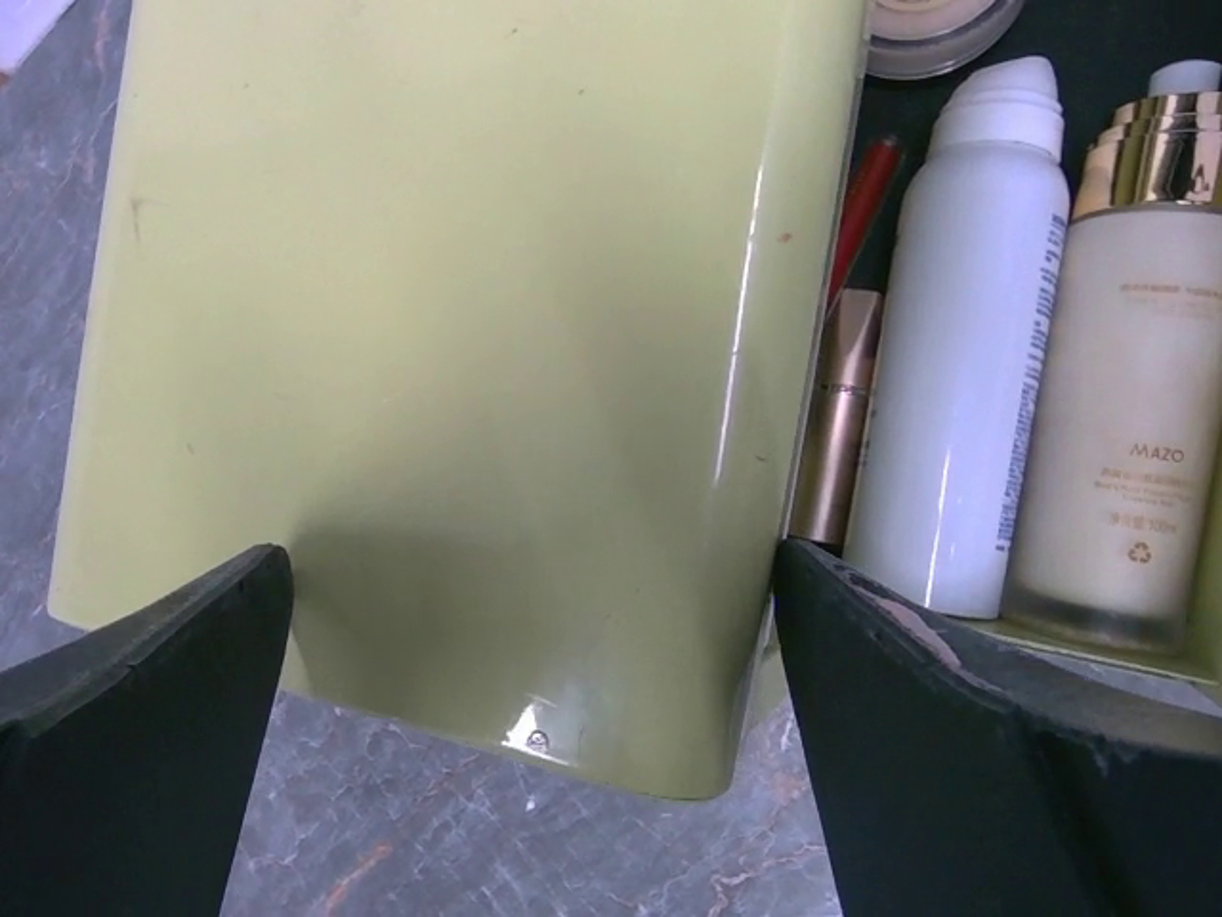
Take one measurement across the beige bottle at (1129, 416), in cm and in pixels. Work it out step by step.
True size ≈ 15.4 cm
Edge pixels: (1090, 640), (1192, 62)
Apparent size = sqrt((1192 - 1090)^2 + (640 - 62)^2) = 587 px
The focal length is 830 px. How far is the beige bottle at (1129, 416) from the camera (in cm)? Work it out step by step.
Distance = focal length * true size / apparent size = 830 * 15.4 / 587 = 21.8 cm
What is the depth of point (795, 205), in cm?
12.7
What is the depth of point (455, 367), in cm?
14.0
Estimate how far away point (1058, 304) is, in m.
0.22
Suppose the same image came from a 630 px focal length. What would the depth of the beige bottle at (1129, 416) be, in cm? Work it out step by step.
Distance = focal length * true size / apparent size = 630 * 15.4 / 587 = 16.5 cm
